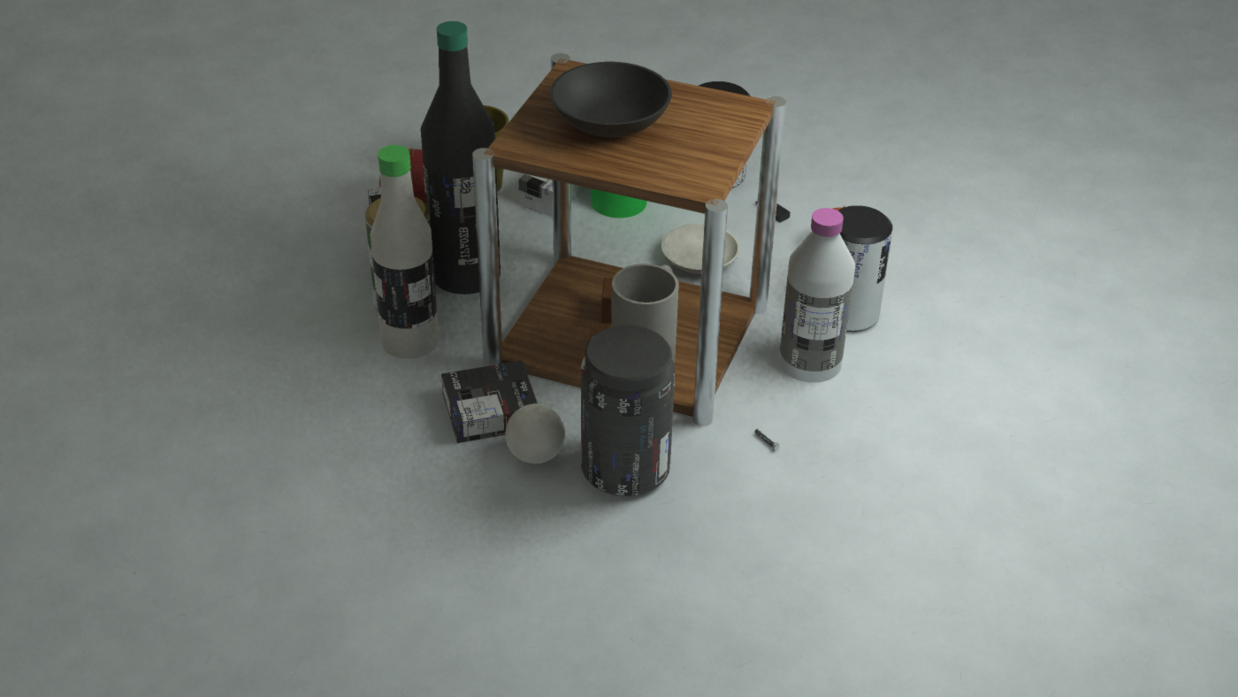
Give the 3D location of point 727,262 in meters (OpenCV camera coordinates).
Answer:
(0.120, -0.095, 1.775)

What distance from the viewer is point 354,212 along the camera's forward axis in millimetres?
1852

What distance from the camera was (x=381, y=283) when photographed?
62.99 inches

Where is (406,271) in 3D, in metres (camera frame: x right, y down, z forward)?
(-0.210, -0.076, 1.581)

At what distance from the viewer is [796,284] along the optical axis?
1.569 m

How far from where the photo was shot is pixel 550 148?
149.2 centimetres

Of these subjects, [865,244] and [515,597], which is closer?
[515,597]

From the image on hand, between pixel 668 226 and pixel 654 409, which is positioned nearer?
pixel 654 409

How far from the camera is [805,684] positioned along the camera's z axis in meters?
1.338

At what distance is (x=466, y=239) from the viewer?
1.691 meters

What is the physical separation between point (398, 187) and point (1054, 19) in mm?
1120

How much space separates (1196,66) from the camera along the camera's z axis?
2140mm

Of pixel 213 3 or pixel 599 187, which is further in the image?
pixel 213 3

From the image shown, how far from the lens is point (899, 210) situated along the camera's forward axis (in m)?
1.871

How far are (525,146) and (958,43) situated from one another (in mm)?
906

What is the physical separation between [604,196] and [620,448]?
0.464m

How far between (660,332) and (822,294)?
0.163m
